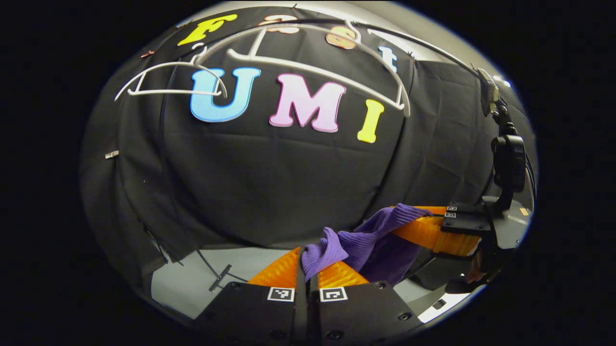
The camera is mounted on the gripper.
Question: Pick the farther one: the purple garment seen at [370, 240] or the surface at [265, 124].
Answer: The surface at [265, 124], I'd say.

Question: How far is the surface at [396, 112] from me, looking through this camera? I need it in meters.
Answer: It's 0.774 m away.

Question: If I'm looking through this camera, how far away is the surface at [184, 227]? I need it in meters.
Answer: Approximately 0.670 m.

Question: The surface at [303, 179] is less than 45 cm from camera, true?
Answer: No

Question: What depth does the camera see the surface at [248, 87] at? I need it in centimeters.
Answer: It's 51.5 cm away.

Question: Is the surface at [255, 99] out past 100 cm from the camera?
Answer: No

